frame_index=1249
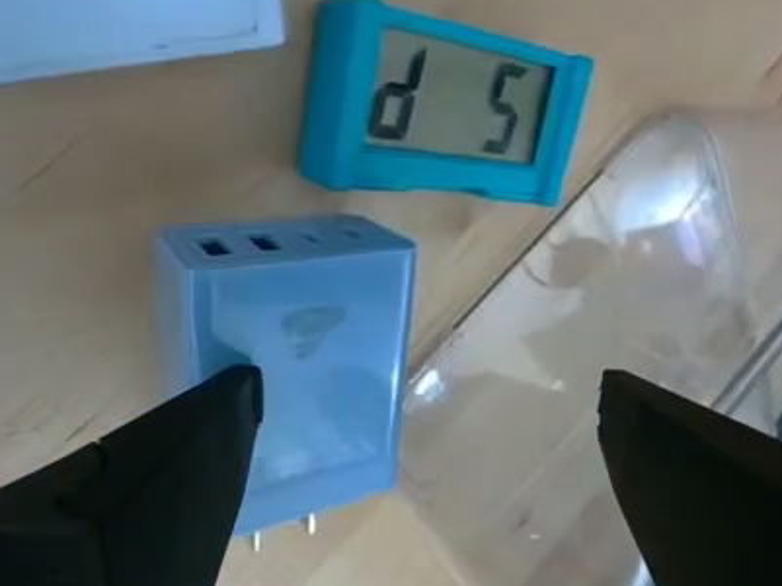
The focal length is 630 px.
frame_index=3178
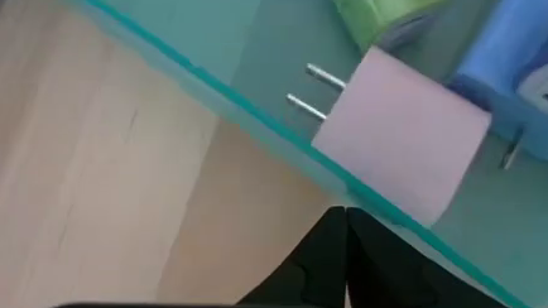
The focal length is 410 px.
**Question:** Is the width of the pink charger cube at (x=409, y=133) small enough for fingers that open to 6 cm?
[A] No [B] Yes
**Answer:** [B]

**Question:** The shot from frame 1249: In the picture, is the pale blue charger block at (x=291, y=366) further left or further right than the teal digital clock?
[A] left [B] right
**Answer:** [A]

